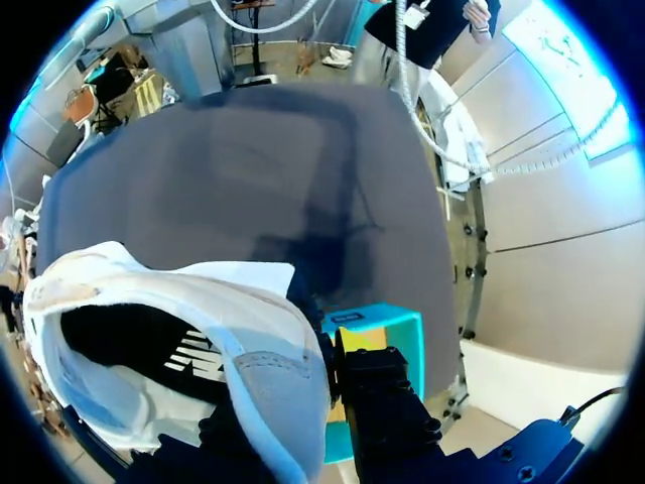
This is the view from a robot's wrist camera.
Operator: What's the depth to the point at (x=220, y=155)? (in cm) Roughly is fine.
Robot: 44 cm or so.
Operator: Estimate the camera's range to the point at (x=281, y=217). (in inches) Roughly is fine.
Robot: The point at (x=281, y=217) sits about 18 in away.
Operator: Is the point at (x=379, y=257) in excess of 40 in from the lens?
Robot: No.
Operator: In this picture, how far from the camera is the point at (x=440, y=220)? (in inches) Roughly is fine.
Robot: 20 in, roughly.
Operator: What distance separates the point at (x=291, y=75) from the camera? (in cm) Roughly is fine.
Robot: I'd estimate 139 cm.
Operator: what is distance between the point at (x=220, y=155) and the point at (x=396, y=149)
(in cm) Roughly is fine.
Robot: The distance is about 46 cm.
